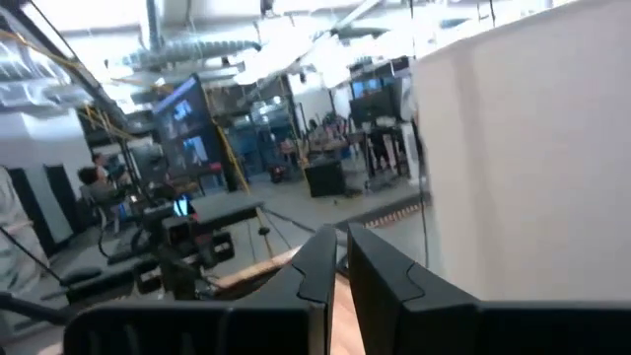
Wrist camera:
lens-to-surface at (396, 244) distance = 9 feet
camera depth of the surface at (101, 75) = 13 feet
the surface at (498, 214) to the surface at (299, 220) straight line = 13 feet
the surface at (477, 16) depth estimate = 15 feet
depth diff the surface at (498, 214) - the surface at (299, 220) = -13 feet
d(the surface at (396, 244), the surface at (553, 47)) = 9 feet
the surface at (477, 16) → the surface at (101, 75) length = 17 feet
